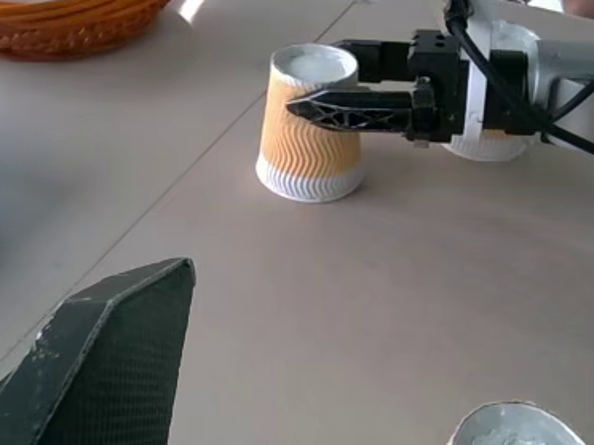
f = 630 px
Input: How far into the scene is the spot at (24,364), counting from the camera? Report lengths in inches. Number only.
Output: 2.7
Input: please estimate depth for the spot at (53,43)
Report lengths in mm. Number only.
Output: 497
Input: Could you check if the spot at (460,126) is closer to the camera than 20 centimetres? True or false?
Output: False.
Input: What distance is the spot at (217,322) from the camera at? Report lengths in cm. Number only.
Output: 32.8
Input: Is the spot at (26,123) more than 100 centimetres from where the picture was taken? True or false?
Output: False.
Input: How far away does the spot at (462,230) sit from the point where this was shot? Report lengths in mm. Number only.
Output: 388
